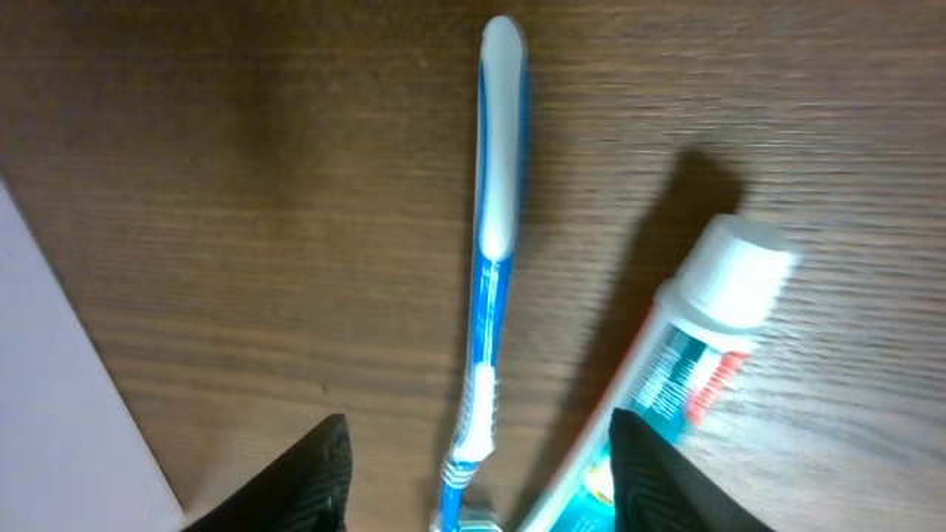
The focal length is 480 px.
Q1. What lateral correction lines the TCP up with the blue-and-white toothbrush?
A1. Right: 0.3 in

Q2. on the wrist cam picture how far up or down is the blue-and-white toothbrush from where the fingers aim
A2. Up: 2.5 in

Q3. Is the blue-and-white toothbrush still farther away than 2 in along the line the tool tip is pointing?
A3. No

